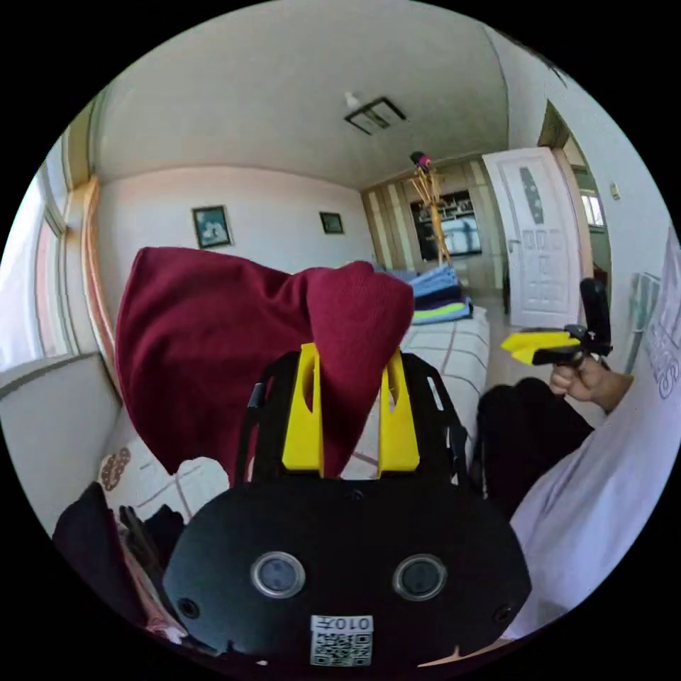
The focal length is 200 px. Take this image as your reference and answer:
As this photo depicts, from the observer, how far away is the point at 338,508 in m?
0.044

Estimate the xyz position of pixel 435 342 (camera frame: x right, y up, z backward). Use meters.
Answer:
(0.449, 0.021, -0.899)

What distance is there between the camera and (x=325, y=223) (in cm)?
324.1

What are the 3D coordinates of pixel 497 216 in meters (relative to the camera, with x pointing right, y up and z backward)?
(2.975, 2.508, -2.592)

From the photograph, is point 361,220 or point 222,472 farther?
point 361,220

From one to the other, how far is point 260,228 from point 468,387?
10.163 feet

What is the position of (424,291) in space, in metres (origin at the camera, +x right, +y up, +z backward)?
(0.485, 0.325, -1.088)

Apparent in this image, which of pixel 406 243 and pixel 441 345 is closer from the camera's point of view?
pixel 441 345

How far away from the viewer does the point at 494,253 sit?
2.996 metres

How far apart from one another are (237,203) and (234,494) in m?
3.300

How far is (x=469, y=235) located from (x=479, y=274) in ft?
2.770

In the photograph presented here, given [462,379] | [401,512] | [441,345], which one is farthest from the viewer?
[441,345]

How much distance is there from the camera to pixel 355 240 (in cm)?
384.4

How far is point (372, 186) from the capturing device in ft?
12.171

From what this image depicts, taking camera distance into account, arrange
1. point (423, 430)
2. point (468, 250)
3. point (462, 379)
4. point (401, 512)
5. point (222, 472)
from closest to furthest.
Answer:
point (401, 512), point (423, 430), point (222, 472), point (462, 379), point (468, 250)

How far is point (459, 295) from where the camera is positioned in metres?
1.007

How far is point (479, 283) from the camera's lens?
343.0 cm

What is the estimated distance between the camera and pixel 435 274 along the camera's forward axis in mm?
1052

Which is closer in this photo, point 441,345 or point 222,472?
point 222,472

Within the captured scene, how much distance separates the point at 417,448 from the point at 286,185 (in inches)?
153.03

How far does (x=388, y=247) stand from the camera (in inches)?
169.21

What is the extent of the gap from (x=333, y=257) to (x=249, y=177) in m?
2.016

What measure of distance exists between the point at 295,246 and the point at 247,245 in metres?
0.785
